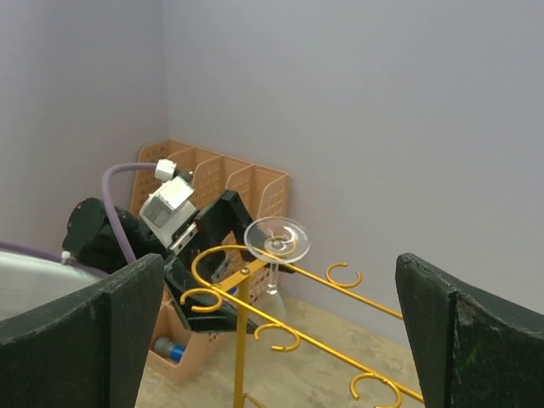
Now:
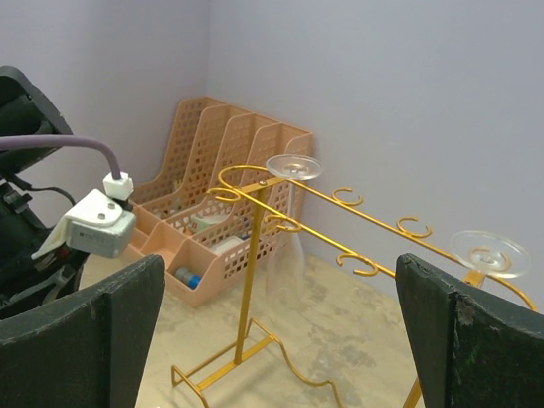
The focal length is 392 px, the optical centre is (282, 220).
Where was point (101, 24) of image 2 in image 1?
[43, 80]
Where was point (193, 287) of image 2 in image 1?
[176, 360]
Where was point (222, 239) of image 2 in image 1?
hidden
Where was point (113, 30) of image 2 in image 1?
[58, 84]
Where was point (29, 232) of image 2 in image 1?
moved
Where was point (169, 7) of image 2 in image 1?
[119, 52]
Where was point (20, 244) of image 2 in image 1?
moved
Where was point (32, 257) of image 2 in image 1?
moved
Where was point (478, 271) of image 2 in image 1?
hidden
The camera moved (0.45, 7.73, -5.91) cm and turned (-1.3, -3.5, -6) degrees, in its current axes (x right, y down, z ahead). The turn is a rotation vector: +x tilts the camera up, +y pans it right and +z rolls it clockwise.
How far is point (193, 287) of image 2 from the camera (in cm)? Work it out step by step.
Same point in image 1: (176, 360)
Lens distortion: small
Corrected for the turn = (176, 360) rotated by (1.3, 3.5, 6) degrees = (189, 338)
Parallax in y = 338 − 287 = 51 px
Pixels from centre = 338 − 220 = 118 px
Depth = (focal length × move down − pixels from centre × move ahead) / parallax = (392 × 7.73 − 118 × (-5.91)) / 51 = (3030.16 − (-697.38)) / 51 = 3727.54 / 51 = 73.1 cm
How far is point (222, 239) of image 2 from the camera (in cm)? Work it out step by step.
Same point in image 1: hidden, so can't triangulate
Estimated depth ≈ 84.1 cm
